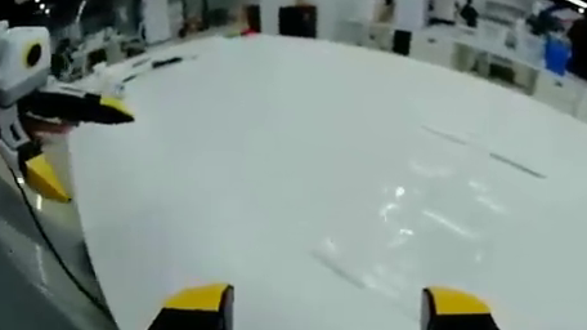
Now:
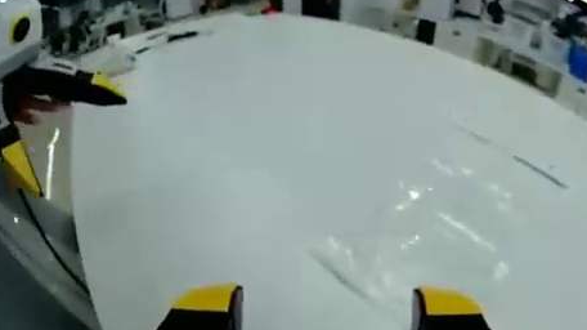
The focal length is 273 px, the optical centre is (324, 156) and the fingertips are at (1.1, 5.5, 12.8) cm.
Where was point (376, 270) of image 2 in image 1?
[375, 263]
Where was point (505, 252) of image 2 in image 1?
[492, 243]
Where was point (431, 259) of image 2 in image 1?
[423, 253]
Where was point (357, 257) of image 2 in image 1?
[353, 255]
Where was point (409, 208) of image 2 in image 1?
[396, 208]
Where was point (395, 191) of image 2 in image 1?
[384, 196]
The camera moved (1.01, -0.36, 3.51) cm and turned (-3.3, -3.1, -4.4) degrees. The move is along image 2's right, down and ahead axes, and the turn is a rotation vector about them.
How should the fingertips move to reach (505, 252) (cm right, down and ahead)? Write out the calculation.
Same point in image 1: (492, 243)
Lens distortion: too large to triangulate
Depth ≈ 24.3 cm
Right of the camera ≈ 20.3 cm
Down from the camera ≈ 10.7 cm
Offset = (right, down, depth) − fingertips = (20.3, 10.7, 24.3) − (1.1, 5.5, 12.8) = (19.2, 5.2, 11.5) cm
Between the fingers? no
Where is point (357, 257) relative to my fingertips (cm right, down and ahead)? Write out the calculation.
Same point in image 1: (353, 255)
Lens distortion: small
Corrected for the turn = (353, 255) rotated by (3.3, 3.1, 4.4) degrees = (360, 241)
Disparity in y = 241 − 257 = -16 px
Pixels from centre = 241 − 156 = 85 px
Depth = (focal length × move down − pixels from centre × move ahead) / disparity = (273 × (-0.36) − 85 × 3.51) / (-16) = (-98.28 − 298.35) / (-16) = -396.63 / (-16) = 24.8 cm
Right of the camera ≈ 3.2 cm
Down from the camera ≈ 9.6 cm
Offset = (right, down, depth) − fingertips = (3.2, 9.6, 24.8) − (1.1, 5.5, 12.8) = (2.1, 4.1, 12.0) cm
Between the fingers? no
